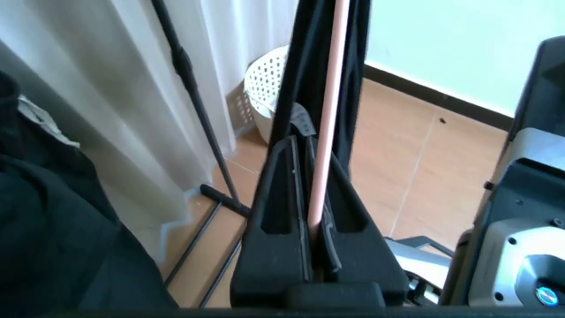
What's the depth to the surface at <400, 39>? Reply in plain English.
The surface at <400, 39> has a depth from the camera of 134.7 cm.
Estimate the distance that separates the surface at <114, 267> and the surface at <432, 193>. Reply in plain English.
From the surface at <114, 267> to the surface at <432, 193> it is 126.3 cm.
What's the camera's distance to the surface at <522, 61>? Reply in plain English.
The surface at <522, 61> has a depth from the camera of 115.0 cm.
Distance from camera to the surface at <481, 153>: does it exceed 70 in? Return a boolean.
False
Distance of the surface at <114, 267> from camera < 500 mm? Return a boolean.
True
